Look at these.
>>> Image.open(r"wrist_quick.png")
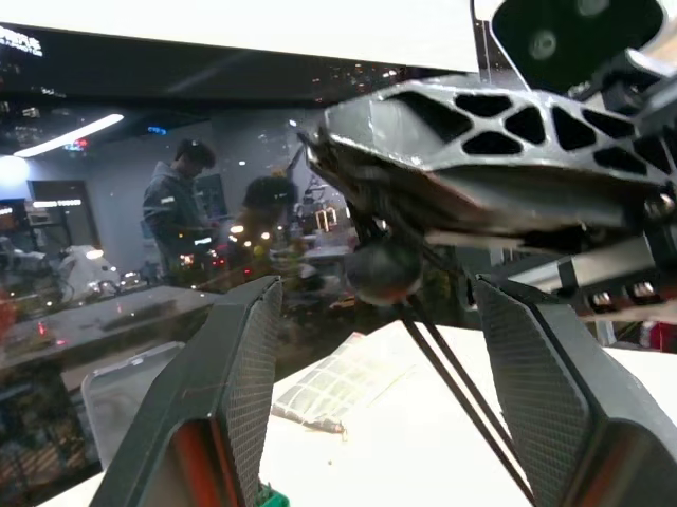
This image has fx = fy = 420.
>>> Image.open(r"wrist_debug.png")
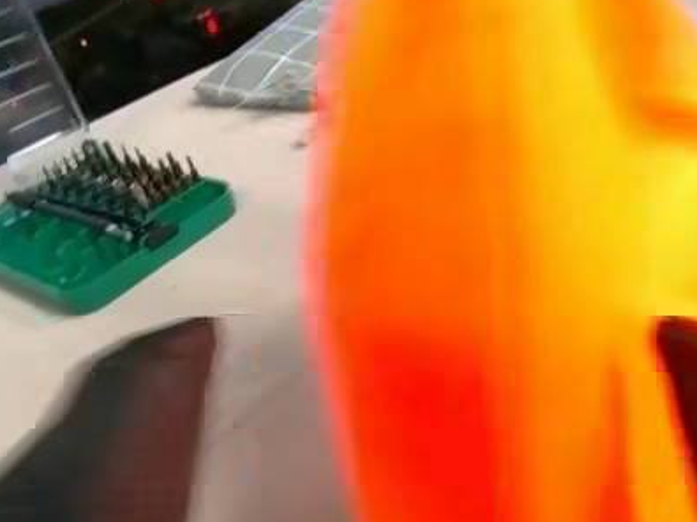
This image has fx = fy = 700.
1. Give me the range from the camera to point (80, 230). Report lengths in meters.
0.387 metres.
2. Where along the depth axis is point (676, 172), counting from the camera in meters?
The depth is 0.122 metres.
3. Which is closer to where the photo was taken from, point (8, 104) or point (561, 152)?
That's point (561, 152).
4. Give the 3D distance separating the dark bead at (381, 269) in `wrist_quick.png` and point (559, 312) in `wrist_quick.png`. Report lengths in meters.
Around 0.037 metres, point to point.
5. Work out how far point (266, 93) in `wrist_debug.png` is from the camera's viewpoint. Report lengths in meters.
0.533 metres from the camera.
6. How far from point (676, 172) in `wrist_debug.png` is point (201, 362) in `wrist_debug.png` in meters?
They're about 0.088 metres apart.
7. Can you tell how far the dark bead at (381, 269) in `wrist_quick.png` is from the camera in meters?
It's roughly 0.094 metres from the lens.
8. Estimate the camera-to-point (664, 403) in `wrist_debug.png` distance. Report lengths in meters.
The camera is 0.102 metres from point (664, 403) in `wrist_debug.png`.
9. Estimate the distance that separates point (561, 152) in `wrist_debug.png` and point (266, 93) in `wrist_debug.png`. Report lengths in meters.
I'd say 0.454 metres.
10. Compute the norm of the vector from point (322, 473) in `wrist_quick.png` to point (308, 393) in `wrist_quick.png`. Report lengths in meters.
They're about 0.154 metres apart.
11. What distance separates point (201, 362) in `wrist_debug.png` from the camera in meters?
Point (201, 362) in `wrist_debug.png` sits about 0.096 metres away.
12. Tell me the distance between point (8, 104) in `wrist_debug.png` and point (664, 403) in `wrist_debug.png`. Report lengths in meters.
Just about 0.416 metres.
